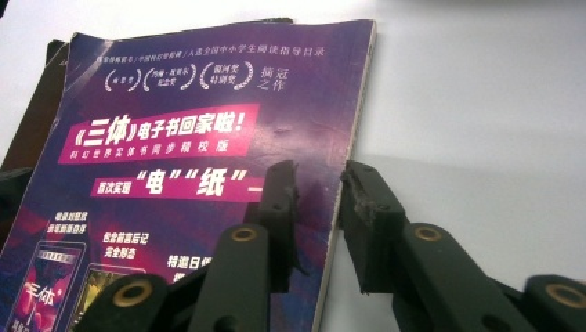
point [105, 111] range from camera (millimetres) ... 173
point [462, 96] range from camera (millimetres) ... 106
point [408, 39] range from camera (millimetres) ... 121
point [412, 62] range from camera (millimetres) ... 117
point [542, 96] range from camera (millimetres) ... 96
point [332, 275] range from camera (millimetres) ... 107
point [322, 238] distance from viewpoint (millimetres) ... 101
